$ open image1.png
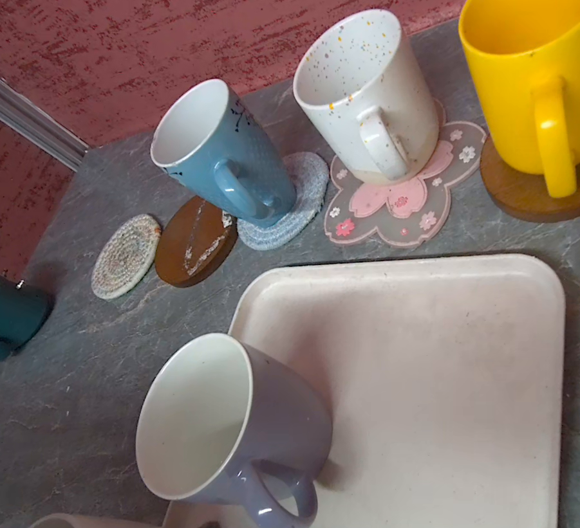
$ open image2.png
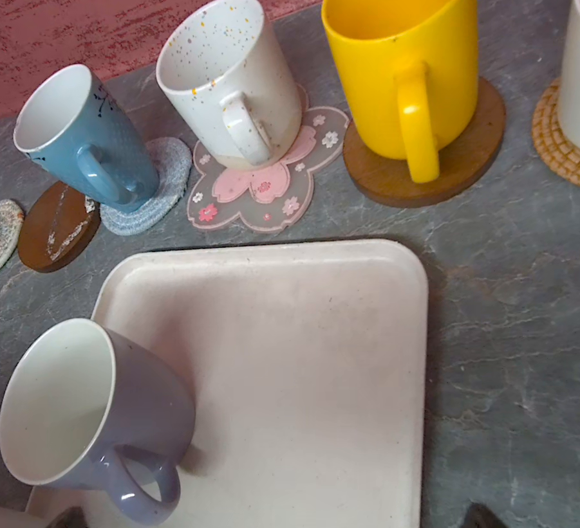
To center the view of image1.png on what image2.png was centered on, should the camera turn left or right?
right
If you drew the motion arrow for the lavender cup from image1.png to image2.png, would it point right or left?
left
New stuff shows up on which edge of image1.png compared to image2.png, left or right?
left
